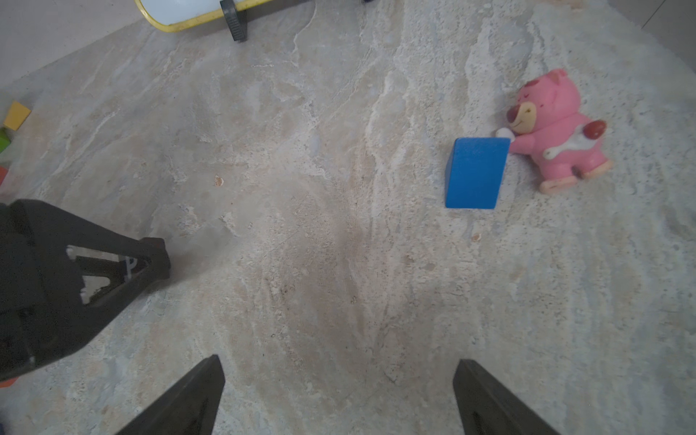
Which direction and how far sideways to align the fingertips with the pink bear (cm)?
12.6 centimetres right
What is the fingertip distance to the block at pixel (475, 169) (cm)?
13.4 centimetres
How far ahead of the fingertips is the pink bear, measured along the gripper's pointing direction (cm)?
8.6 centimetres
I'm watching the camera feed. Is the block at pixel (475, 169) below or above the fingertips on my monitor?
above
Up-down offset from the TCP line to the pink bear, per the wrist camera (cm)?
7.0 centimetres up
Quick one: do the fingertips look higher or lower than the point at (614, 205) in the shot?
lower
